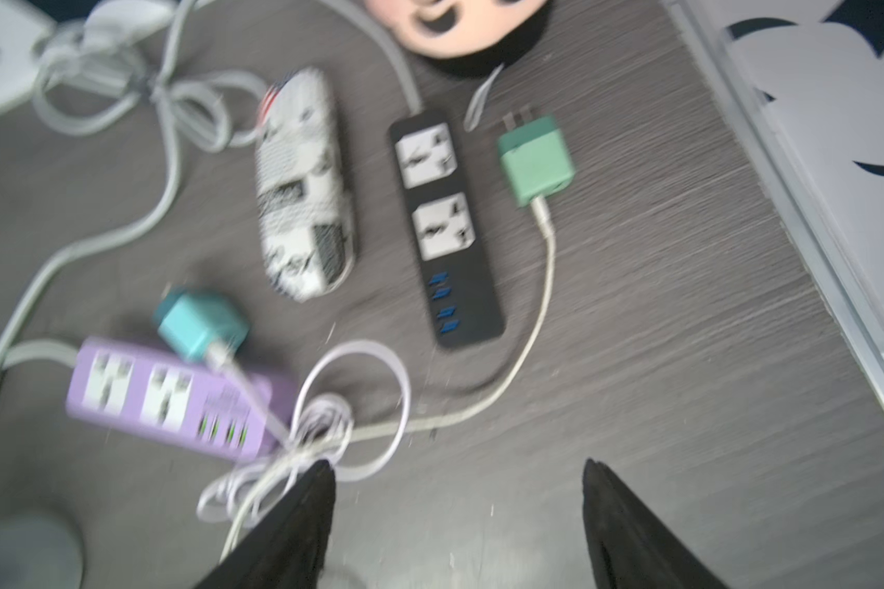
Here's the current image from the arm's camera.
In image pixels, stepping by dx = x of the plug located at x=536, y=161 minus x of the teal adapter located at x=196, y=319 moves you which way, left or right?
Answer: Right.
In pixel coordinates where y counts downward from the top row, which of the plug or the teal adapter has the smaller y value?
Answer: The plug.
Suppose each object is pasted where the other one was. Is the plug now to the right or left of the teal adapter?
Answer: Left.
